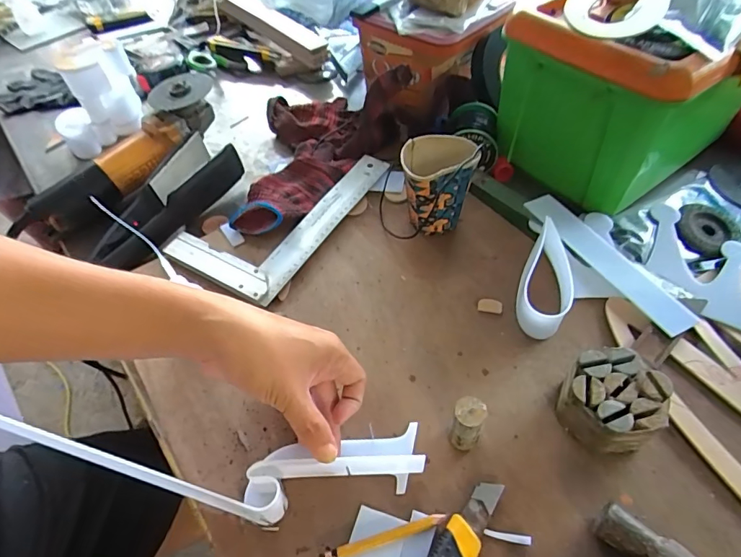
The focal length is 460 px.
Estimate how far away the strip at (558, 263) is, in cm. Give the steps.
Endpoints: (556, 228), (522, 331)
Physical size ≈ 11.2 cm
Size in pixels = √((556 - 522)² + (331 - 228)²) = 108 px
Depth = focal length × physical size / size in pixels = 460 × 11.2 / 108 = 47.7 cm
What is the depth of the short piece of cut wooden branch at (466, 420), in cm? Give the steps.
Endpoints: (473, 397), (463, 451)
Physical size ≈ 4.4 cm
Size in pixels = √((473 - 463)² + (451 - 397)²) = 55 px
Depth = focal length × physical size / size in pixels = 460 × 4.4 / 55 = 36.8 cm
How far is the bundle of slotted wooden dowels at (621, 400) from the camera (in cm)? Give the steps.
Endpoints: (556, 400), (670, 400)
Physical size ≈ 9.4 cm
Size in pixels = 670 - 556 = 114 px
Depth = focal length × physical size / size in pixels = 460 × 9.4 / 114 = 37.9 cm
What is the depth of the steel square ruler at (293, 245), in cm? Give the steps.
Endpoints: (167, 256), (388, 164)
Physical size ≈ 29.4 cm
Size in pixels = √((388 - 167)² + (256 - 164)²) = 239 px
Depth = focal length × physical size / size in pixels = 460 × 29.4 / 239 = 56.6 cm
